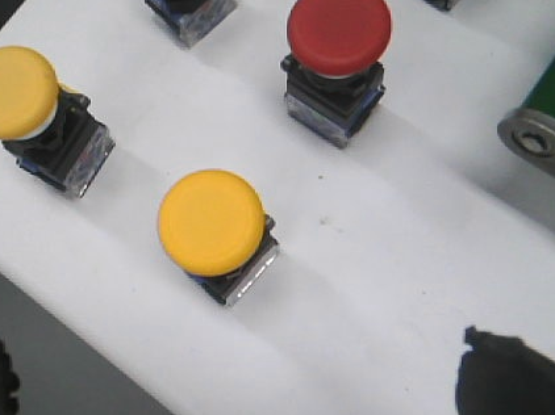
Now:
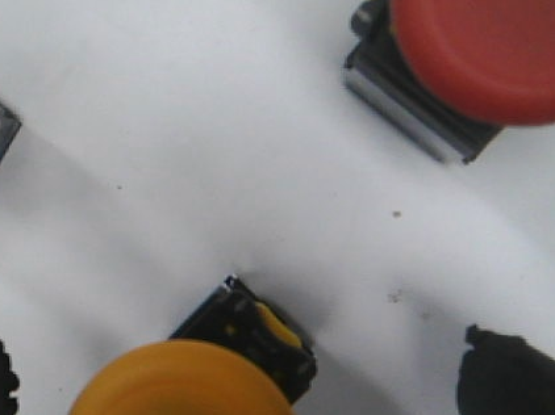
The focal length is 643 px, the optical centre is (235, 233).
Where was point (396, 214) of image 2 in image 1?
[321, 177]
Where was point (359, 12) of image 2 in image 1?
[284, 60]
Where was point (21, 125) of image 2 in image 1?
[115, 145]
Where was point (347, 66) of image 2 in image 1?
[285, 95]
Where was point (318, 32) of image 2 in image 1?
[273, 90]
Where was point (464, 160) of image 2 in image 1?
[348, 136]
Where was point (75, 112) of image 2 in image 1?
[144, 137]
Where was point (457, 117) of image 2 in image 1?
[334, 103]
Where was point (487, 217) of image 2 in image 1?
[369, 175]
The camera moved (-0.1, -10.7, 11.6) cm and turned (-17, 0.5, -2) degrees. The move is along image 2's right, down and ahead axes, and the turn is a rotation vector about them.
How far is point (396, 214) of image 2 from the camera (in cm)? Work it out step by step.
Match in image 1: (321, 177)
Lens distortion: small
Without the rotation = (321, 177) rotated by (17, -0.5, 2) degrees = (327, -23)
Disparity in y = -23 − 214 = -237 px
Pixels from centre = -23 − 233 = -256 px
Depth = (focal length × move down − pixels from centre × move ahead) ÷ disparity = (643 × (-10.7) − (-256) × 11.6) ÷ (-237) = (-6880.1 − (-2969.6)) ÷ (-237) = -3910.5 ÷ (-237) = 16.5 cm
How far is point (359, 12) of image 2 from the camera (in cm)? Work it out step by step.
Match in image 1: (284, 60)
Lens distortion: small
Without the rotation = (284, 60) rotated by (17, -0.5, 2) degrees = (295, -167)
Disparity in y = -167 − 12 = -179 px
Pixels from centre = -167 − 233 = -400 px
Depth = (focal length × move down − pixels from centre × move ahead) ÷ disparity = (643 × (-10.7) − (-400) × 11.6) ÷ (-179) = (-6880.1 − (-4640)) ÷ (-179) = -2240.1 ÷ (-179) = 12.5 cm
